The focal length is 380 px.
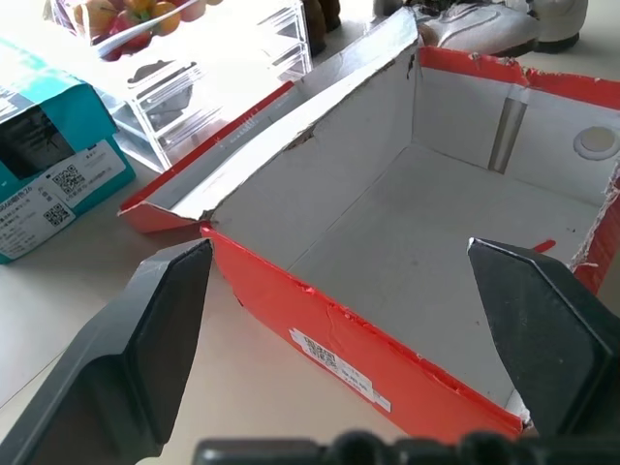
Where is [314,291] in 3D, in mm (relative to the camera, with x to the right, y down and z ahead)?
(2, 24, 156)

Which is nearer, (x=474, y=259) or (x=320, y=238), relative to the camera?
(x=474, y=259)

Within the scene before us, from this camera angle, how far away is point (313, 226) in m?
0.271

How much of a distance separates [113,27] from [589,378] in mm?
383

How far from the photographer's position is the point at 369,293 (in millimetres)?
247

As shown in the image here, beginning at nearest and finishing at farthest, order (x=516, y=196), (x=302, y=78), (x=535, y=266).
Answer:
1. (x=535, y=266)
2. (x=516, y=196)
3. (x=302, y=78)

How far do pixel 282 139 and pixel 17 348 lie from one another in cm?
23.5

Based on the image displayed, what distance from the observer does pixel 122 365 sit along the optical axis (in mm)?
60

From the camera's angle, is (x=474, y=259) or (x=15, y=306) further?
(x=15, y=306)

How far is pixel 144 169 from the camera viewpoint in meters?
0.363

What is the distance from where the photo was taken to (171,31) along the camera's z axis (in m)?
0.330

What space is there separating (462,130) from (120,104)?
0.267 m

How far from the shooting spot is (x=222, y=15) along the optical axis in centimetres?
34.6

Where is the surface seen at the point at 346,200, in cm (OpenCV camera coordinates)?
(2.7, -2.4, 29.0)

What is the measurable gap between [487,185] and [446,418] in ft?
0.643

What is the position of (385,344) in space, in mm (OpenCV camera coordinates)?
(27, 41, 140)

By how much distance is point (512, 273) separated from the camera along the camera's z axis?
3.24 inches

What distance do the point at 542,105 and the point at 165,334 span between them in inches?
10.27

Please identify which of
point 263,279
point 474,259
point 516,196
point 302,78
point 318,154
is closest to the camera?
point 474,259

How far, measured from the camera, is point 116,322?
0.213 feet

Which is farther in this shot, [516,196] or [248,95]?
[248,95]

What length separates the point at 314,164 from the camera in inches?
9.47

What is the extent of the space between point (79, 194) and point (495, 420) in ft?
1.132
